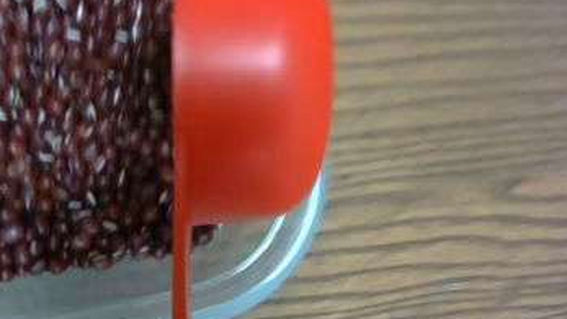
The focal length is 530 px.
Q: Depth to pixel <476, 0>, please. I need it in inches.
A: 10.4 inches from the camera.
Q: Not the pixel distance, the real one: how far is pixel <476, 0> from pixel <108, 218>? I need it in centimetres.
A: Roughly 19.7 centimetres.
